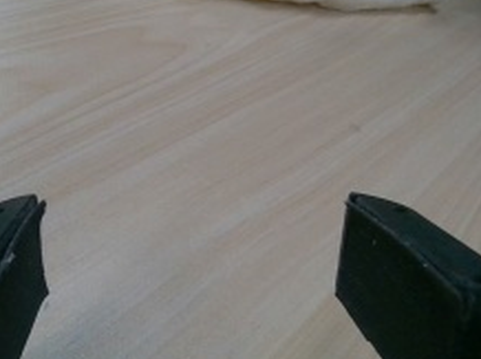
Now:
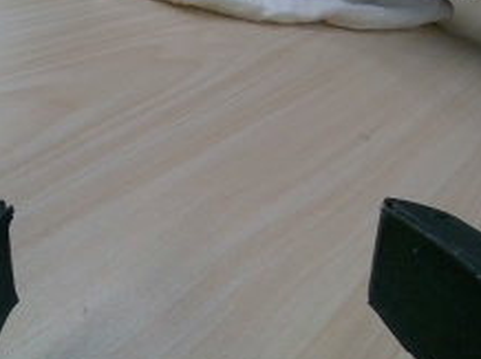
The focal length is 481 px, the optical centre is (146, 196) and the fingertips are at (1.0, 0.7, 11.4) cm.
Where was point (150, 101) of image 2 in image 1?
[130, 85]
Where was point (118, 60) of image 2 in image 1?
[99, 40]
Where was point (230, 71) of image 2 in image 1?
[217, 54]
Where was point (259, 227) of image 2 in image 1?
[238, 221]
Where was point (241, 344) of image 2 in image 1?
[214, 343]
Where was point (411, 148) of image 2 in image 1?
[403, 140]
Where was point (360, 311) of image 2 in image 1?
[339, 312]
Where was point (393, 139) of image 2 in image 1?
[385, 131]
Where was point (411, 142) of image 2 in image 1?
[403, 133]
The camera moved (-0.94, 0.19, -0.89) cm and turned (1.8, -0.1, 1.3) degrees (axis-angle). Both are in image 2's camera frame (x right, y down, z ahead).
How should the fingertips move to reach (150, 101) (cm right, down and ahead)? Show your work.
Same point in image 1: (130, 85)
Lens distortion: small
Corrected for the turn = (130, 85) rotated by (-1.8, 0.1, -1.3) degrees = (129, 101)
Disparity in x = 129 − 150 = -21 px
Pixels from centre = 129 − 146 = -17 px
Depth = (focal length × move right − pixels from centre × move ahead) ÷ disparity = (481 × (-0.94) − (-17) × (-0.89)) ÷ (-21) = (-452.14 − 15.13) ÷ (-21) = -467.27 ÷ (-21) = 22.3 cm
Right of the camera = (x − centre x) × depth ÷ focal length = (150 − 146) × 22.3 ÷ 481 = 0.2 cm
Down from the camera = (y − centre y) × depth ÷ focal length = (101 − 196) × 22.3 ÷ 481 = -4.4 cm
Offset = (right, down, depth) − fingertips = (0.2, -4.4, 22.3) − (1.0, 0.7, 11.4) = (-0.8, -5.1, 10.9) cm
Between the fingers? no
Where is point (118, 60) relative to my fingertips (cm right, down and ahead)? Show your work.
Same point in image 1: (99, 40)
Lens distortion: small
Corrected for the turn = (99, 40) rotated by (-1.8, 0.1, -1.3) degrees = (97, 58)
Disparity in x = 97 − 118 = -21 px
Pixels from centre = 97 − 146 = -49 px
Depth = (focal length × move right − pixels from centre × move ahead) ÷ disparity = (481 × (-0.94) − (-49) × (-0.89)) ÷ (-21) = (-452.14 − 43.61) ÷ (-21) = -495.75 ÷ (-21) = 23.6 cm
Right of the camera = (x − centre x) × depth ÷ focal length = (118 − 146) × 23.6 ÷ 481 = -1.4 cm
Down from the camera = (y − centre y) × depth ÷ focal length = (60 − 196) × 23.6 ÷ 481 = -6.7 cm
Offset = (right, down, depth) − fingertips = (-1.4, -6.7, 23.6) − (1.0, 0.7, 11.4) = (-2.4, -7.4, 12.2) cm
Between the fingers? no
